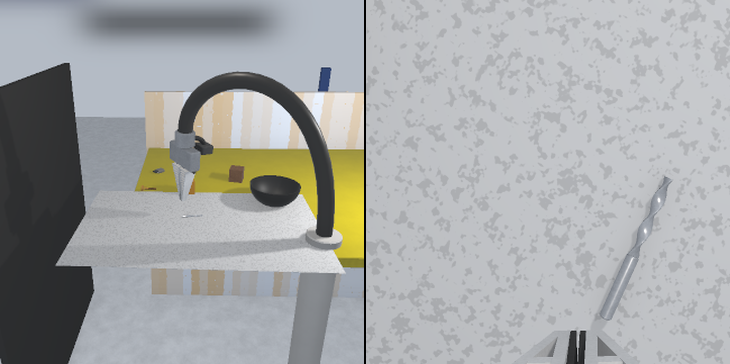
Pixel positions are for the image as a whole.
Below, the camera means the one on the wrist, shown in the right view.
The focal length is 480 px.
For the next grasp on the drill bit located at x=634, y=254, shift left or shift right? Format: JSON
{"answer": "right"}
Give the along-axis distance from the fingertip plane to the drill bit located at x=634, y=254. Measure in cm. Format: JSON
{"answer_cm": 4.8}
